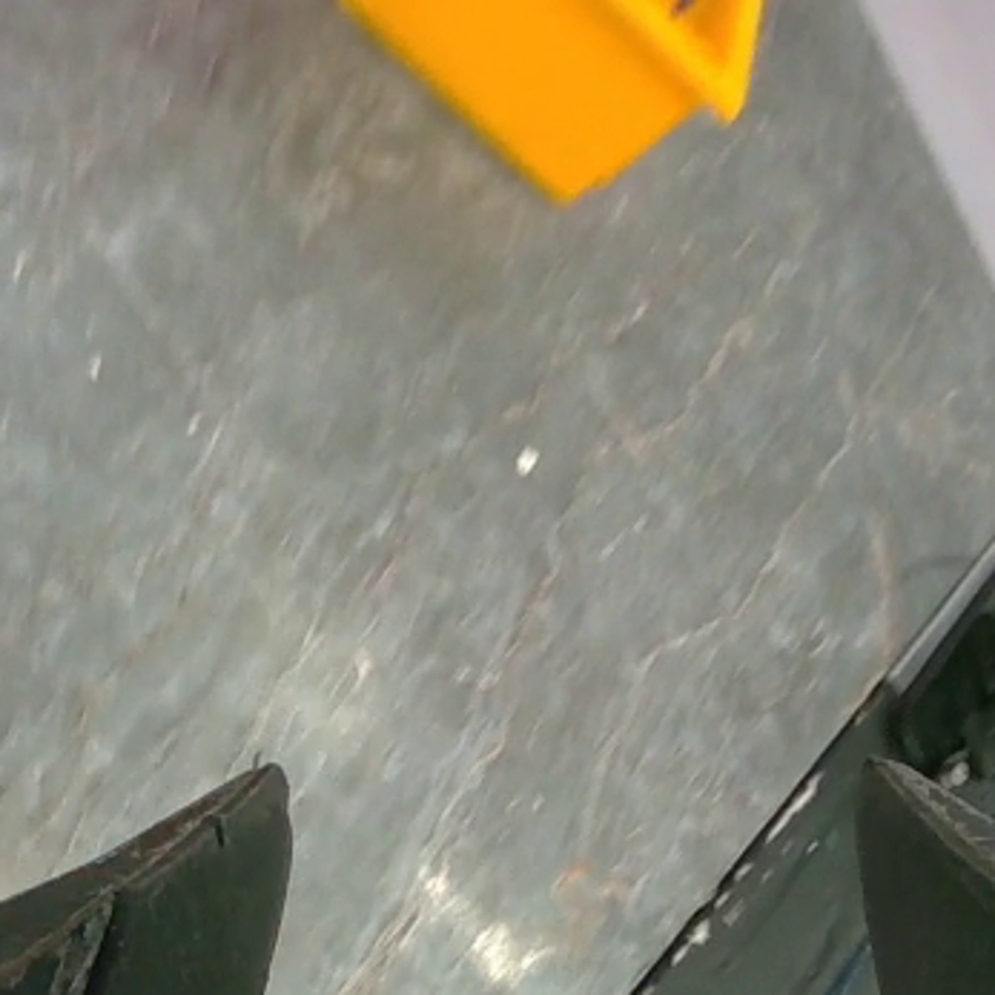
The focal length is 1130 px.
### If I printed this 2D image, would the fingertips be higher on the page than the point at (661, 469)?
no

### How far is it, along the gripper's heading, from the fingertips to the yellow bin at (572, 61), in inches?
11.4

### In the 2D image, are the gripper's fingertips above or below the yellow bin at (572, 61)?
below

